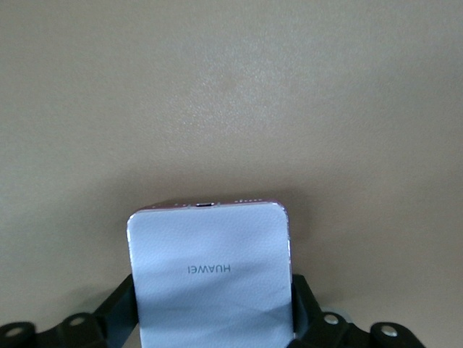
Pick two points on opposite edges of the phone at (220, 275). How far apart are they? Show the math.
True size ≈ 7.0 cm
Endpoints: (134, 280), (291, 272)
Apparent size = √((291 − 134)² + (280 − 272)²) = 157 px
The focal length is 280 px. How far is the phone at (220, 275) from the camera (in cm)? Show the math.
Depth = focal length × true size / apparent size = 280 × 7.0 / 157 = 12.5 cm
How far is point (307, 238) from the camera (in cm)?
14.2
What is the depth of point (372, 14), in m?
0.131
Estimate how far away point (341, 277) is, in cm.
14.4
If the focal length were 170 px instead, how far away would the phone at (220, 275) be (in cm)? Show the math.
Depth = focal length × true size / apparent size = 170 × 7.0 / 157 = 7.6 cm
